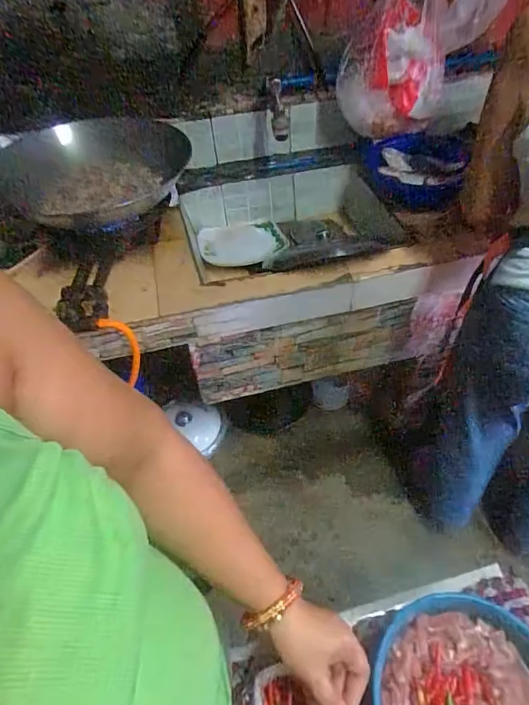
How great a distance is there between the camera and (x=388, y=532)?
144.2 centimetres

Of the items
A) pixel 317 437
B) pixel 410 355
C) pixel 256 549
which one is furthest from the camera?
pixel 317 437

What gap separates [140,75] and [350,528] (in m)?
1.396

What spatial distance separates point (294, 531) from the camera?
1.477m

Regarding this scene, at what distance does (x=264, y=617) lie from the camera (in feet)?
1.440

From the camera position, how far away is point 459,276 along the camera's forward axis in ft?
3.145

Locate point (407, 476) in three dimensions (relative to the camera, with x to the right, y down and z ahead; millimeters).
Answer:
(452, 390, 1390)

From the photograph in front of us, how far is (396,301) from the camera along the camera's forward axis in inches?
39.55

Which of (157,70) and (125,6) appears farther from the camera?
(157,70)

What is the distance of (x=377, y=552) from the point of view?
145.4 centimetres

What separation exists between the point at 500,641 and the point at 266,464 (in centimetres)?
107.6

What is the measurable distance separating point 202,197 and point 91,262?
14.87 inches

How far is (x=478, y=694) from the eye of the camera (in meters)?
0.503

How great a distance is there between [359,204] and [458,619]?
3.219 feet

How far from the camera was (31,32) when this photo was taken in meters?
0.897

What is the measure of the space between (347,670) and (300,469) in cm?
107.8

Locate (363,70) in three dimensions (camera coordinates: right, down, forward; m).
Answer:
(0.227, -0.643, 0.987)

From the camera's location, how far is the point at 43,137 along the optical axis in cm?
98.8

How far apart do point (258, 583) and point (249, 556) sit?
0.028 meters

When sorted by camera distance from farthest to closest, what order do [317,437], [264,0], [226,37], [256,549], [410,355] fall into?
[317,437], [410,355], [226,37], [264,0], [256,549]

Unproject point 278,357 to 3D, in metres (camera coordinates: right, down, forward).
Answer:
(0.034, 0.012, 1.065)

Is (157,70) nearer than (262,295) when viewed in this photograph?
No

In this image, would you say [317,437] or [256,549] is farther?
[317,437]
